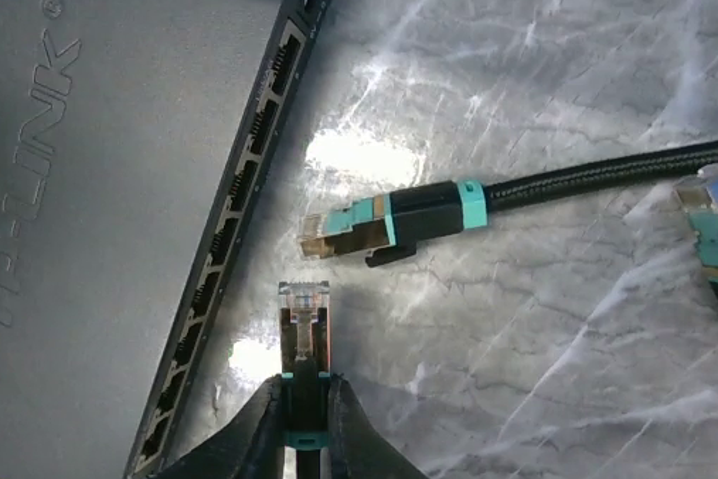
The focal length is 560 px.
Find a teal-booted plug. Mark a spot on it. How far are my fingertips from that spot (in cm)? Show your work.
Where the fingertips would meet: pixel (306, 393), depth ≈ 14.9 cm
Teal-booted plug: pixel (390, 221), depth ≈ 12.7 cm
Ahead = object depth − fingertip depth = 12.7 − 14.9 = -2.2 cm
Right of the fingertips ≈ 2.0 cm
Down from the fingertips ≈ -4.2 cm
Distance = √(ahead² + right² + down²) = √((-2.2)² + 2.0² + (-4.2)²) = 5.1 cm
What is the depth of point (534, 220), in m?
0.13
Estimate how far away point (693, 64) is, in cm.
11.8
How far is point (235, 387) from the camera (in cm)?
15.9
